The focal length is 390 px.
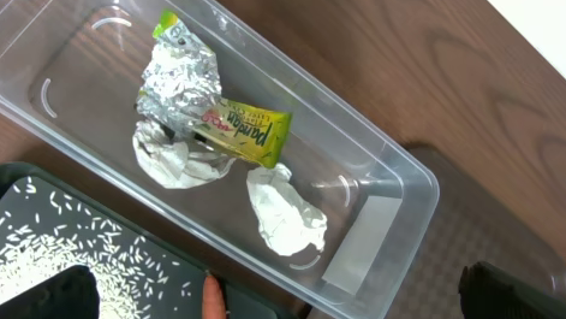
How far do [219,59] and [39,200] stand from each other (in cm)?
17.7

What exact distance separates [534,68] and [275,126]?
383 millimetres

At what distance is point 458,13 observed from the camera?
463 mm

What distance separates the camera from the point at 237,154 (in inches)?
12.25

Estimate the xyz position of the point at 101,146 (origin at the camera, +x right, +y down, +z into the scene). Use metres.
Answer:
(-0.149, -0.011, 0.317)

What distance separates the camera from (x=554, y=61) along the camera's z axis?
0.51m

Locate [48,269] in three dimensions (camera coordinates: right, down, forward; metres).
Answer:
(-0.180, 0.084, 0.296)

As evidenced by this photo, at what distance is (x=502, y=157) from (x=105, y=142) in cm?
43.8

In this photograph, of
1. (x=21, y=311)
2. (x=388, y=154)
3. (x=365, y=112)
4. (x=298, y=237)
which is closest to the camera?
(x=21, y=311)

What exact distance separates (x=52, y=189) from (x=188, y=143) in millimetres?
111

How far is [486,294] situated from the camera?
8.8 cm

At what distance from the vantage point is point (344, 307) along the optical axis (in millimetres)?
293

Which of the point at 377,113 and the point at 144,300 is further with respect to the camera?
the point at 377,113

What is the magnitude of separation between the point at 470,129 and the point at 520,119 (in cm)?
8.4

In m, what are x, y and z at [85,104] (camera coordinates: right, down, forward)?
(-0.162, -0.045, 0.315)

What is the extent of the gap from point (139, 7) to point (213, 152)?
13.4 cm

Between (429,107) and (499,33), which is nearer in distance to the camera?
(429,107)

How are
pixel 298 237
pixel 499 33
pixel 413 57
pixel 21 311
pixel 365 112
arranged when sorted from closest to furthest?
pixel 21 311, pixel 298 237, pixel 365 112, pixel 413 57, pixel 499 33

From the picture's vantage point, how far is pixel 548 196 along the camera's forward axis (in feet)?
1.62

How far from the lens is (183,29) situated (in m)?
0.29

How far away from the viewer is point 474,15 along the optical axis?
47.1 centimetres

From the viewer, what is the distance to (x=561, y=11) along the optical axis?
44.1 centimetres
